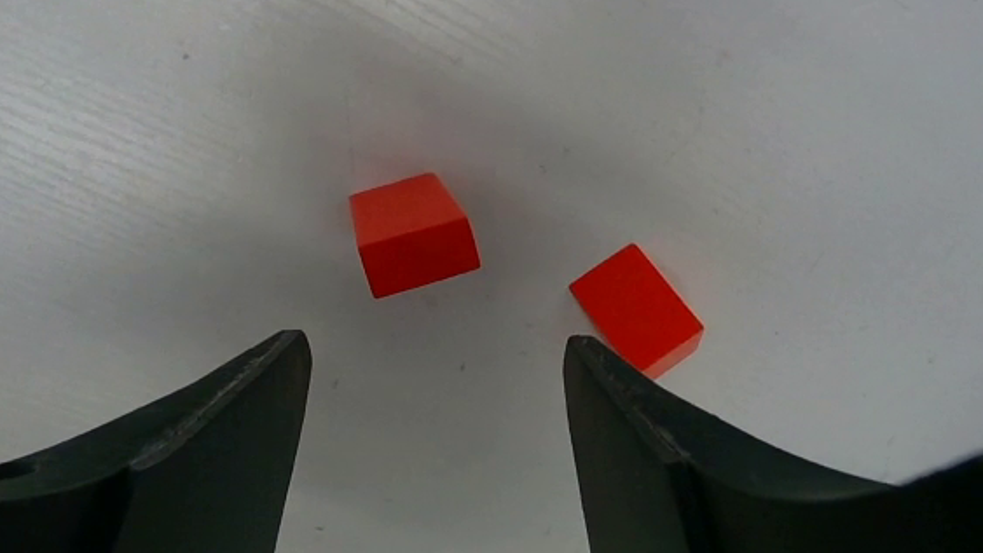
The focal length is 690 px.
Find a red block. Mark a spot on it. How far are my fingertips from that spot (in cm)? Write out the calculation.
Where the fingertips would meet: pixel (435, 348), depth ≈ 14.9 cm
Red block: pixel (416, 241), depth ≈ 14.8 cm
Ahead = object depth - fingertip depth = 14.8 - 14.9 = -0.1 cm
Right of the fingertips ≈ -0.4 cm
Down from the fingertips ≈ -2.3 cm
Total distance = √(ahead² + right² + down²) = √((-0.1)² + (-0.4)² + (-2.3)²) = 2.3 cm
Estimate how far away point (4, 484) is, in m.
0.068
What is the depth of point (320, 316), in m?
0.201
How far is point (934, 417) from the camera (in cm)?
26.4
